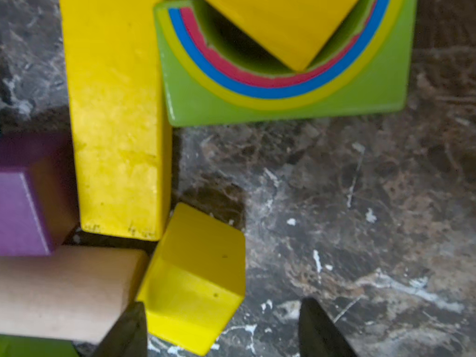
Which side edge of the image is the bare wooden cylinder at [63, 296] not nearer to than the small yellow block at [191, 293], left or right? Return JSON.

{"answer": "right"}

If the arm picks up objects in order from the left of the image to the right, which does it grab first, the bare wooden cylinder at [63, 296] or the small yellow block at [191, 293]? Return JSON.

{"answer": "the bare wooden cylinder"}

